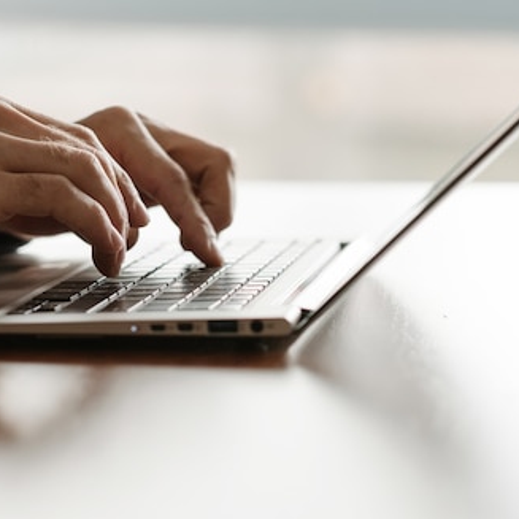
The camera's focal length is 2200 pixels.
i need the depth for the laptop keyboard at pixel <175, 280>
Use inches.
It's 44 in away.
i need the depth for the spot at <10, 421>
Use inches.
It's 35 in away.
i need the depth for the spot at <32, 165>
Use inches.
It's 42 in away.
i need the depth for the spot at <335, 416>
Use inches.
It's 35 in away.
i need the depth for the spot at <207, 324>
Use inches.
It's 39 in away.
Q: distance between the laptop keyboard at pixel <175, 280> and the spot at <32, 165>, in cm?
Roughly 10 cm.
